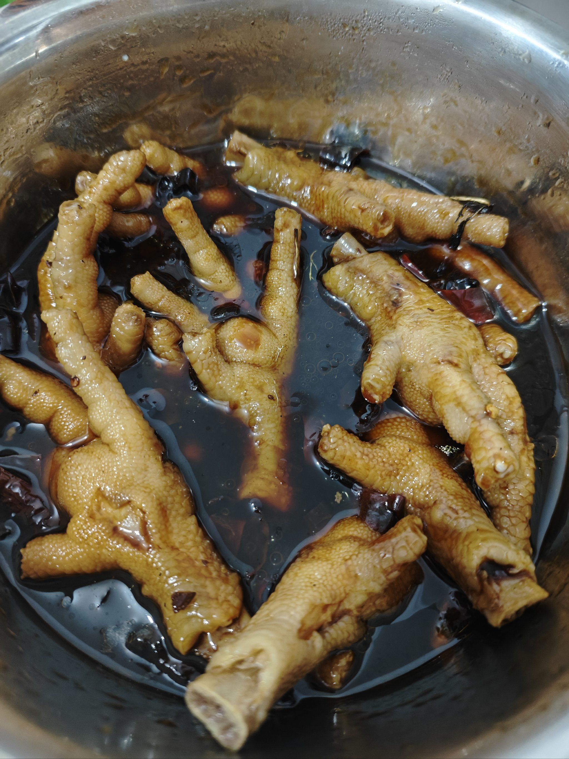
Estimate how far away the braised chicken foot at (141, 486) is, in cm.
16.1
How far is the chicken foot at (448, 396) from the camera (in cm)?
17.9
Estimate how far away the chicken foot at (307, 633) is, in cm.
14.6
